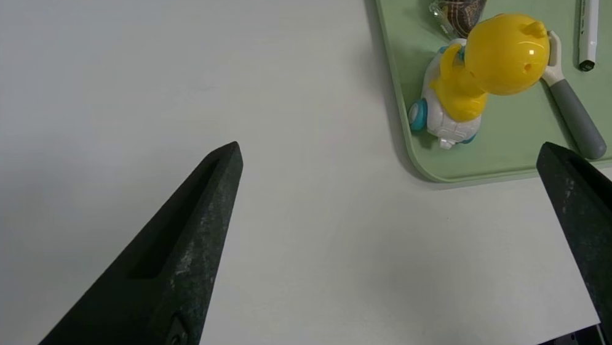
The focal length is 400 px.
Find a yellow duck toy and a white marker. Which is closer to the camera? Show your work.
Yellow duck toy: at (493, 64), depth: about 25.3 cm
White marker: at (588, 24), depth: about 44.0 cm
Depths: 25.3 < 44.0
Closer: yellow duck toy
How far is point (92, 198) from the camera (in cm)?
24.6
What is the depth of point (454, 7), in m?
0.351
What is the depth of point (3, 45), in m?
0.251
